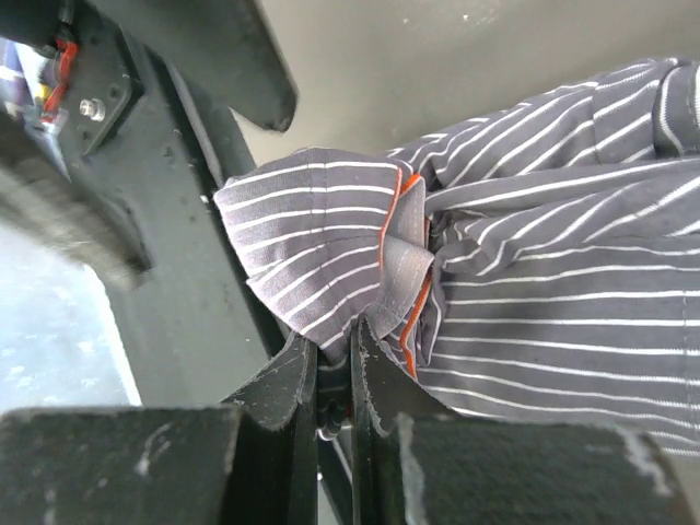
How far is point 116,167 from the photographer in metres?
0.266

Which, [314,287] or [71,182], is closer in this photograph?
[71,182]

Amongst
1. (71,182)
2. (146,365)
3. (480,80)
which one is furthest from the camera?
(146,365)

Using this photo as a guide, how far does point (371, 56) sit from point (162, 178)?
0.467 feet

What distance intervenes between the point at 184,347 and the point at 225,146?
113 millimetres

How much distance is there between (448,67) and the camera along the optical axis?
151 mm

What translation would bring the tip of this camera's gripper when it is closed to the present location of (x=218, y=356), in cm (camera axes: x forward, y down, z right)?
(7.7, 2.7, -6.6)

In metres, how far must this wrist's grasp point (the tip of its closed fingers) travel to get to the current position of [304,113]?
0.096

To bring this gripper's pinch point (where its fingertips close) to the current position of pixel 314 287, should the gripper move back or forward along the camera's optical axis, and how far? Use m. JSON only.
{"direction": "back", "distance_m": 0.032}

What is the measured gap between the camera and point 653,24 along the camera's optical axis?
0.118m

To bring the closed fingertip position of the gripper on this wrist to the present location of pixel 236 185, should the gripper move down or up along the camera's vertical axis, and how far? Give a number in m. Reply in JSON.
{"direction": "up", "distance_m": 0.043}

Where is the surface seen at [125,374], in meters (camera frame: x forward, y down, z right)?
(0.273, 0.070, -0.144)

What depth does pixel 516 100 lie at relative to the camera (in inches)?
5.47

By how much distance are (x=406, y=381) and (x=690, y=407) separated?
0.243 feet

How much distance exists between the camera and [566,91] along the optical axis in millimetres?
117

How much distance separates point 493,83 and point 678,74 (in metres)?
0.059

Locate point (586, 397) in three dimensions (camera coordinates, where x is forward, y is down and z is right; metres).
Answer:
(0.118, 0.036, 0.066)

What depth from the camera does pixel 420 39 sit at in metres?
0.156

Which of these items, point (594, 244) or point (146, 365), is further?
point (146, 365)

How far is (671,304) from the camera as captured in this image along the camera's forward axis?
10.2cm

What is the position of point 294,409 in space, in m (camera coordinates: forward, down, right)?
(0.072, 0.024, -0.009)

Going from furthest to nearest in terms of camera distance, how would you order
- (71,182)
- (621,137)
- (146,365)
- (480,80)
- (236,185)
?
(146,365) → (480,80) → (236,185) → (621,137) → (71,182)

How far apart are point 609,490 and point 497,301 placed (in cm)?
10.6

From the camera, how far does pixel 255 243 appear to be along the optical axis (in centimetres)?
11.9

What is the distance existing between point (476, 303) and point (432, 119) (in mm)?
68

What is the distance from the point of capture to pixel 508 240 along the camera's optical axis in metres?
0.115

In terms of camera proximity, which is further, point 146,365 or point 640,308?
point 146,365
